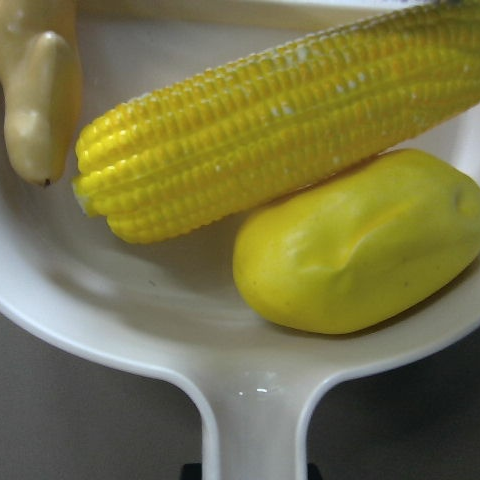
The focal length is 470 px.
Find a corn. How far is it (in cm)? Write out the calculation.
Position in the image: (200, 150)
Endpoints: (285, 44), (334, 172)
Size in pixels = sqrt((334 - 285)^2 + (172 - 44)^2) = 137 px
Physical size ≈ 4.4 cm
Distance = focal length * physical size / size in pixels = 470 * 4.4 / 137 = 15.1 cm
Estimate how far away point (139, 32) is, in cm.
19.8
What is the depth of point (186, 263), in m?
0.194
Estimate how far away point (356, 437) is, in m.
0.196
